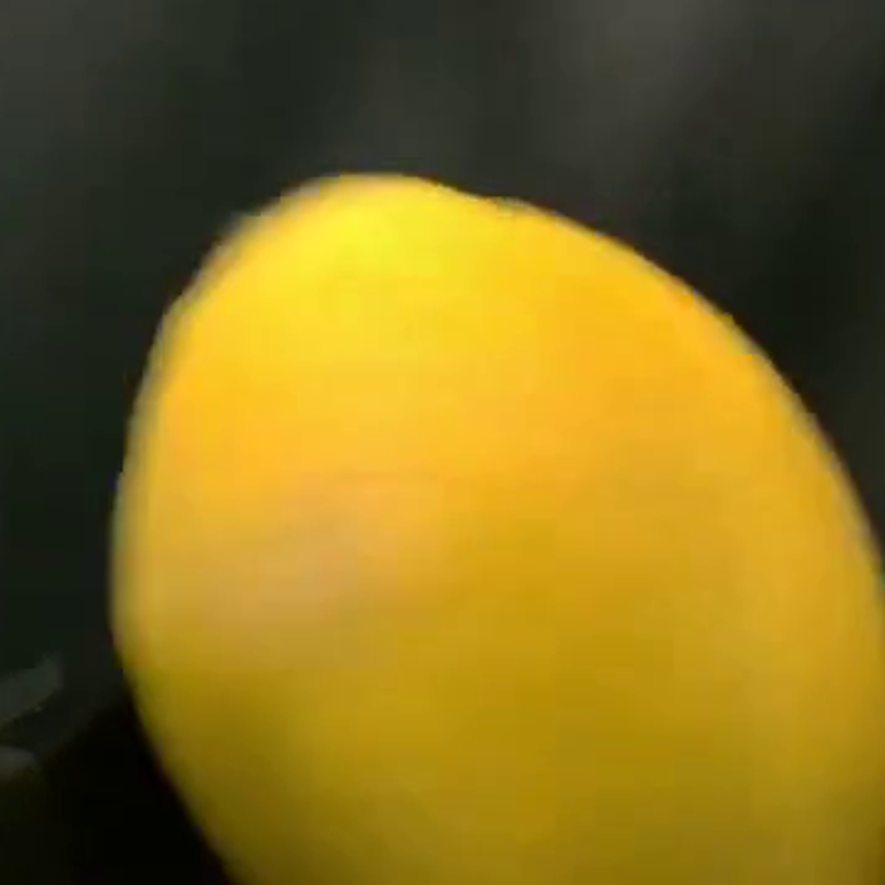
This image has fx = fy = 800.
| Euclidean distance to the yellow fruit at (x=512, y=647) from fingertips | 2 inches. |
